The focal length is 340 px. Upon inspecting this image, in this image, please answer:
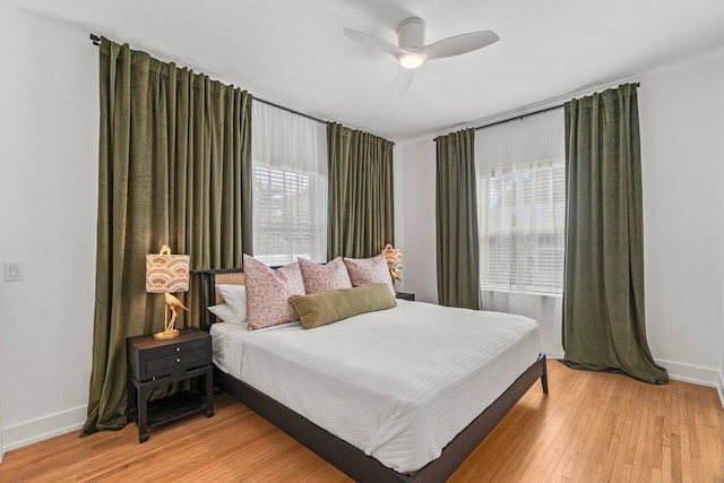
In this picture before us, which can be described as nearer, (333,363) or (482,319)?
(333,363)

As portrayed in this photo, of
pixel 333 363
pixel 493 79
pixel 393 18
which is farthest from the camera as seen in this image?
pixel 493 79

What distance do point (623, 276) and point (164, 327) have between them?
3.86m

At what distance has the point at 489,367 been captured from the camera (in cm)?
187

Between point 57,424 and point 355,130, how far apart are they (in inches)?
149

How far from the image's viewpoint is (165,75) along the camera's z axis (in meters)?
2.58

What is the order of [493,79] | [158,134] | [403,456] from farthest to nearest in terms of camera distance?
[493,79]
[158,134]
[403,456]

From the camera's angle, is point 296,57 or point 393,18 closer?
point 393,18

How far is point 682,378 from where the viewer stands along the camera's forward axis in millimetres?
2842

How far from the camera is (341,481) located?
1.71 metres

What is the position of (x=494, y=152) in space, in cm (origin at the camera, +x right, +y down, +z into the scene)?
(154, -103, 391)

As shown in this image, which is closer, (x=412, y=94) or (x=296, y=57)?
(x=296, y=57)

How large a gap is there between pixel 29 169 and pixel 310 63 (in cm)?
200

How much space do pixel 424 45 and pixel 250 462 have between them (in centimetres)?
276

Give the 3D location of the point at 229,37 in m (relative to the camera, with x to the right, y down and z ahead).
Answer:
(-0.93, -1.42, 2.35)

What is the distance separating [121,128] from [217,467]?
2256 millimetres

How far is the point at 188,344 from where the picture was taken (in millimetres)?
2258

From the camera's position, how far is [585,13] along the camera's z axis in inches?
83.1

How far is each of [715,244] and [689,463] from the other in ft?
6.03

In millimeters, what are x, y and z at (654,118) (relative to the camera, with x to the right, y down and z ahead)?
(2571, -1084, 2969)

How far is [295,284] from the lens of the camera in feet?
9.00

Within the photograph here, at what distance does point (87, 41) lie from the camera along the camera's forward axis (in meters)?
2.29

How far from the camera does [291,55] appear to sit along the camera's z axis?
2584 mm
